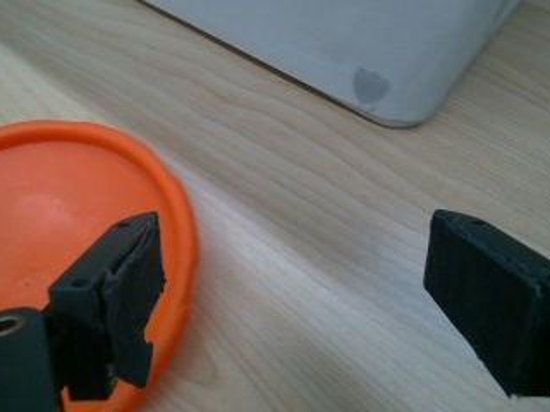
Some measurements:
Query: i need the depth for point (303, 45)
Use centimetres. Reply in plain English.
Result: It's 18.9 cm away.
Query: i need the depth for point (239, 335)
Use centimetres. Reply in plain English.
Result: It's 14.7 cm away.
Query: i need the depth for point (382, 203)
Use centimetres. Reply in plain English.
Result: It's 17.6 cm away.
Query: i need the depth for point (344, 198)
Use centimetres. Reply in plain English.
Result: It's 17.7 cm away.
Query: i need the depth for point (7, 277)
Use centimetres. Reply in plain English.
Result: It's 15.5 cm away.
